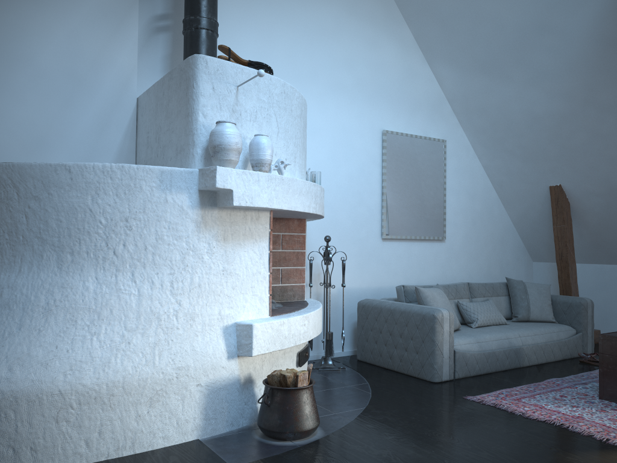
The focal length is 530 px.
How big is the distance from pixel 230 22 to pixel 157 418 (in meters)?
3.54

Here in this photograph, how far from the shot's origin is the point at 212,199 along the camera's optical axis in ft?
10.8

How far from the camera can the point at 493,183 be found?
6810 mm

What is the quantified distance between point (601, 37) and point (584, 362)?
3.07 meters

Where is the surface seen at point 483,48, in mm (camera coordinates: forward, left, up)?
(5634, -1846, 1928)

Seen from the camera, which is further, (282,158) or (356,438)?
(282,158)

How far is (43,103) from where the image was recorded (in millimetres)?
3888

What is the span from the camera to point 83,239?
118 inches

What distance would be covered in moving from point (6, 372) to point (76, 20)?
2669mm

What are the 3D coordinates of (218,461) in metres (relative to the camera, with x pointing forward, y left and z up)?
(2.80, 0.47, -1.21)

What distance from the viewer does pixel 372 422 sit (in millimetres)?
3443

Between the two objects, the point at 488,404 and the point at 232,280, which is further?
the point at 488,404

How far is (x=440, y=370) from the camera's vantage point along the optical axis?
4.47m

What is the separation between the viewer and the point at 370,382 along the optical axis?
446 centimetres

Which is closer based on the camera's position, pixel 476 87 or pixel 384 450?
pixel 384 450

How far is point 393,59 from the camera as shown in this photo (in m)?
5.97

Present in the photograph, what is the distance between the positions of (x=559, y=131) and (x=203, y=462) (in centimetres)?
488

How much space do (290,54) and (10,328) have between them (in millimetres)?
3601

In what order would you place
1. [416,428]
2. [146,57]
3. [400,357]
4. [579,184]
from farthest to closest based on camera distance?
[579,184]
[400,357]
[146,57]
[416,428]

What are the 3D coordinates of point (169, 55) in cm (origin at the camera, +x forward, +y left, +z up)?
(459, 119, 151)

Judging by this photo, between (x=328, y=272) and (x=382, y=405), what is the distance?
153cm

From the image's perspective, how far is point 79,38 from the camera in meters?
4.02

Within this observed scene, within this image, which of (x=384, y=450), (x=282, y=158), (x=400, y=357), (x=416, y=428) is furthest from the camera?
(x=400, y=357)
